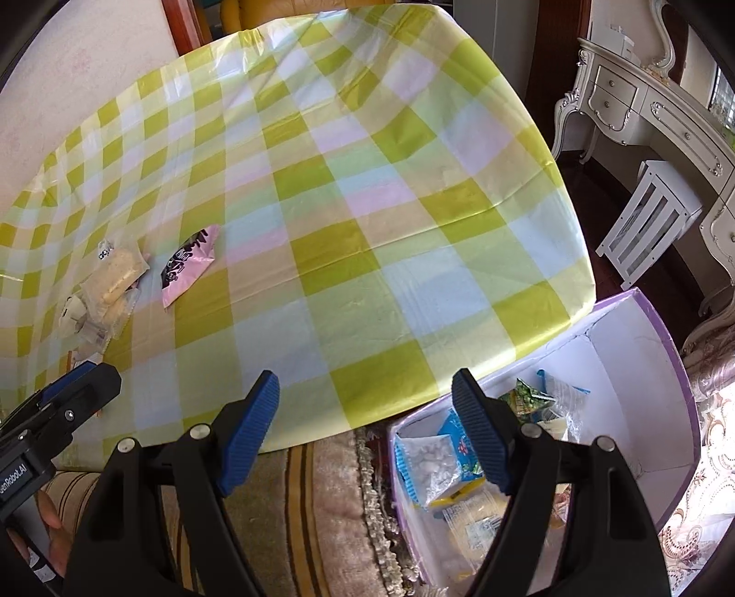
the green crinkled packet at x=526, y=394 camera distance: 0.242 m.
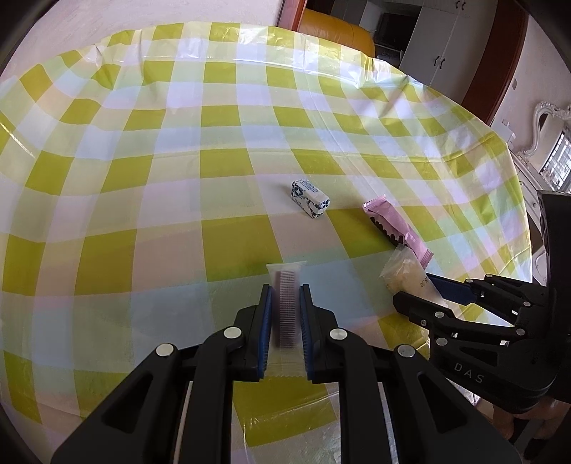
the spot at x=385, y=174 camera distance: 0.291 m.
